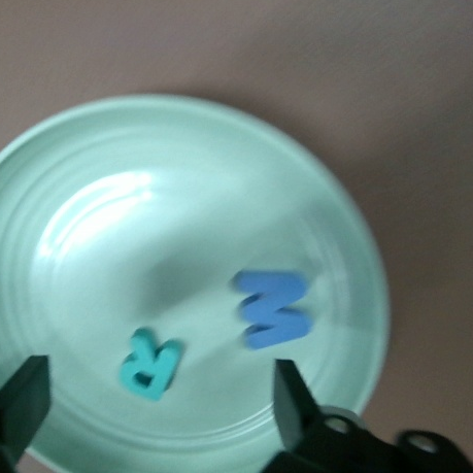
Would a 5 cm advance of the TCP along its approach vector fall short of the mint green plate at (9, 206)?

No

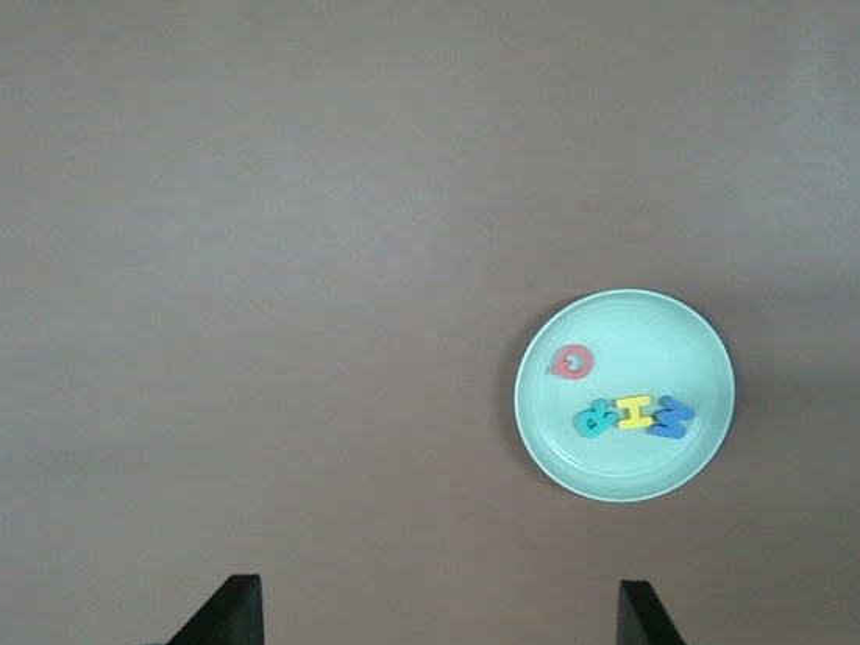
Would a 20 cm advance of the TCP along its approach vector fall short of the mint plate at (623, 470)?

Yes

